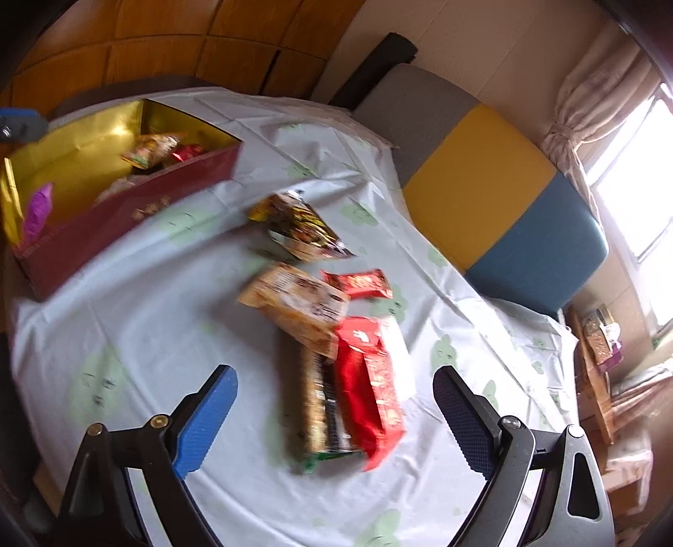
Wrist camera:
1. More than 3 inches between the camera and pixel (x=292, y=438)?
Yes
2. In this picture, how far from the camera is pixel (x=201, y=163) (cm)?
The depth is 20.8 centimetres.
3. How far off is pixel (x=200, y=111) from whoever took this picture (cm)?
That's 37.5 centimetres.
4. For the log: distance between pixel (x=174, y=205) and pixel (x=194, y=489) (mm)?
Close to 250 millimetres.
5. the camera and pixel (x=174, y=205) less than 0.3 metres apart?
Yes
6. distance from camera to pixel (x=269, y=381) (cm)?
That's 17.5 centimetres.
